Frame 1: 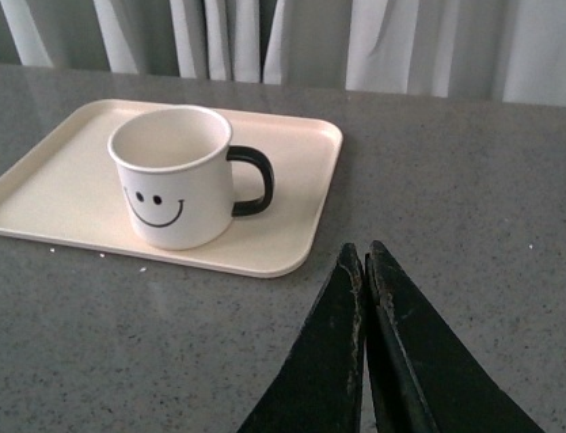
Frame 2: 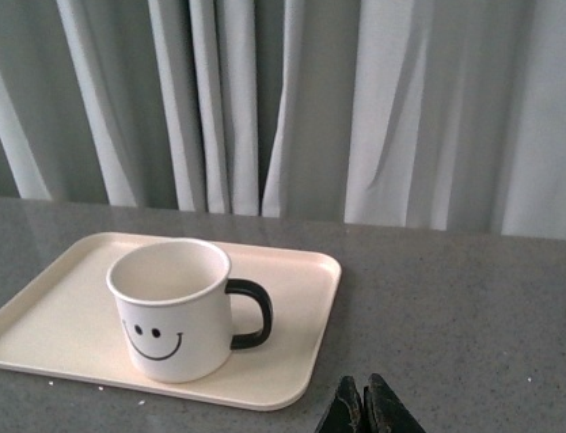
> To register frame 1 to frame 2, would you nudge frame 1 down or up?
down
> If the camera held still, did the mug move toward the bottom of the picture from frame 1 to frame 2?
yes
